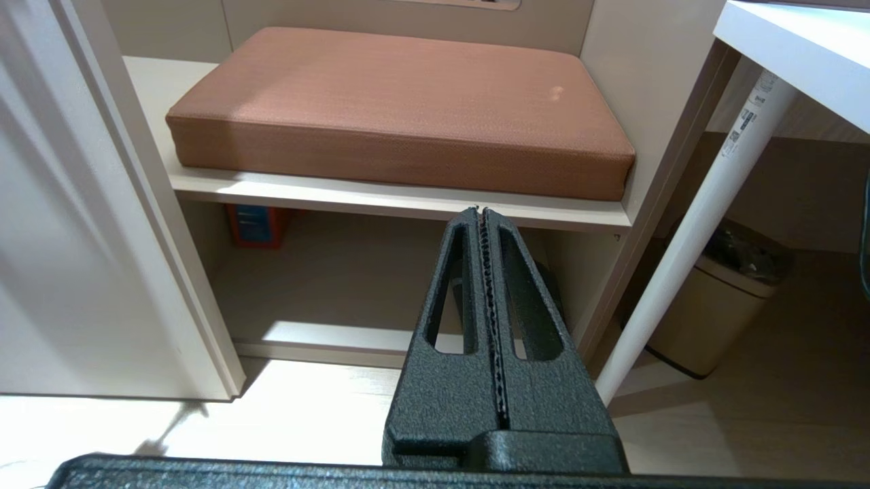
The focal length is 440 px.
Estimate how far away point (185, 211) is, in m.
0.835
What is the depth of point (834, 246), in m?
1.304
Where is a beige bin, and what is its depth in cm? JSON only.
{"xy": [720, 297], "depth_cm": 82.2}
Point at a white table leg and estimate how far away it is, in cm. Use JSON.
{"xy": [771, 96], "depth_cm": 43.8}
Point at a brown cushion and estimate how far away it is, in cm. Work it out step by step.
Pixel: (330, 104)
Opposite edges: (187, 92), (620, 127)
Apparent span = sqrt((620 - 187)^2 + (127 - 92)^2) = 434 px
True span ≈ 67.6 cm
Depth = focal length * true span / apparent span = 440 * 67.6 / 434 = 68.5 cm
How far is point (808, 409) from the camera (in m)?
0.914
